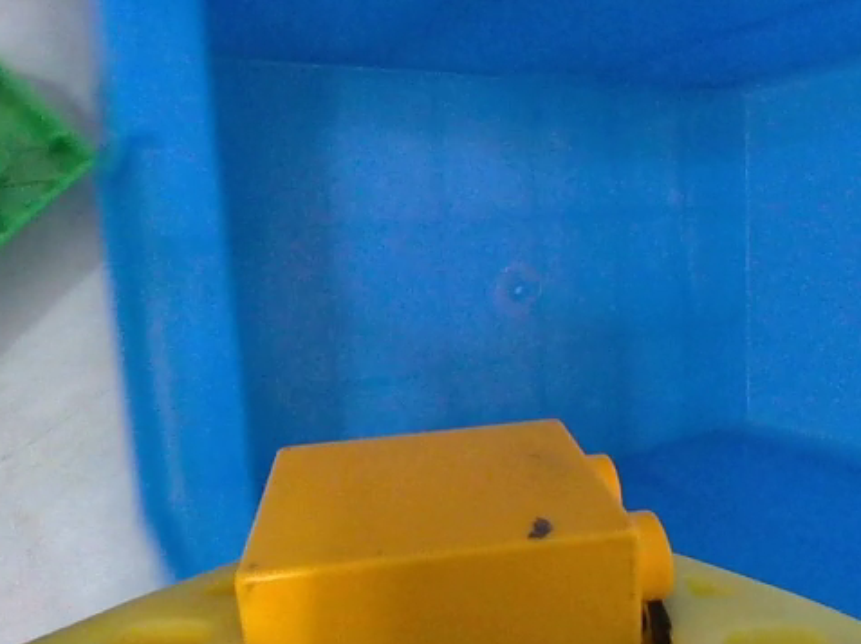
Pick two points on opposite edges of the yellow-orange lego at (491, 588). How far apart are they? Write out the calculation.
Real size ~ 4.4 cm
Endpoints: (237, 588), (668, 588)
Apparent size = 668 - 237 = 431 px
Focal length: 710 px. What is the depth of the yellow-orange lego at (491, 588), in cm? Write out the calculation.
Depth = focal length * real size / apparent size = 710 * 4.4 / 431 = 7.2 cm
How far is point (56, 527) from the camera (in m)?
0.156
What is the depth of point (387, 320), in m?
0.191
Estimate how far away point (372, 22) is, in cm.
15.0
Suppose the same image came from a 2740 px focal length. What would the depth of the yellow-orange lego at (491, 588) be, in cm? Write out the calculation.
Depth = focal length * real size / apparent size = 2740 * 4.4 / 431 = 28.0 cm
